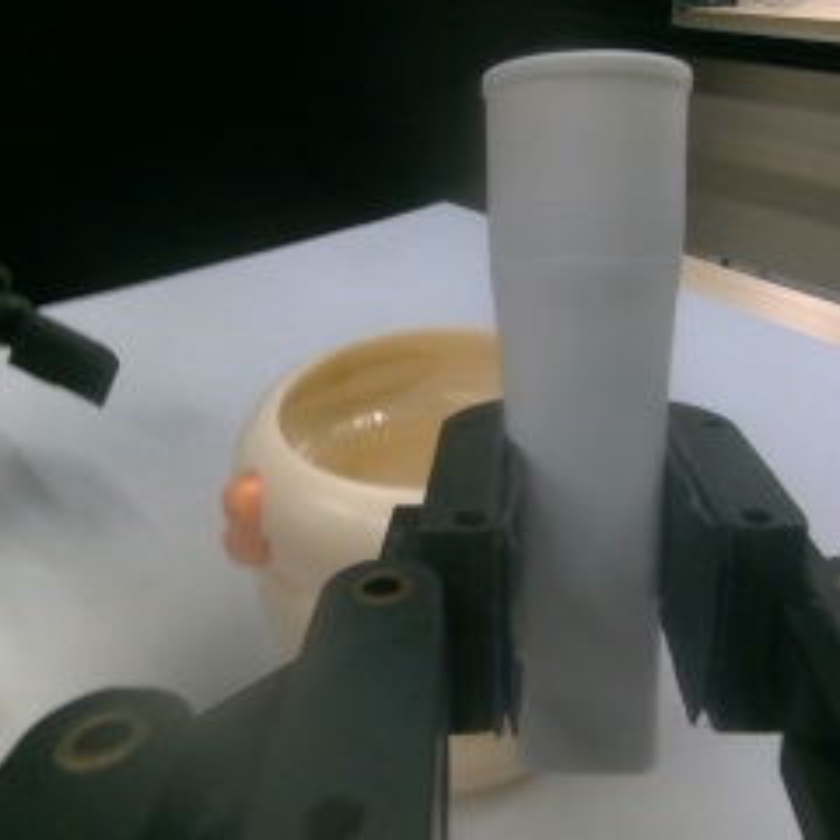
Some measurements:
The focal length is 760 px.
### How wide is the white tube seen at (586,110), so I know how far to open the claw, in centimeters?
Best guess: 2.0 cm.

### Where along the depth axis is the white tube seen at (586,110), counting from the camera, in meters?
Roughly 0.081 m.

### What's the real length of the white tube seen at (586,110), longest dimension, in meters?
Estimated 0.088 m.

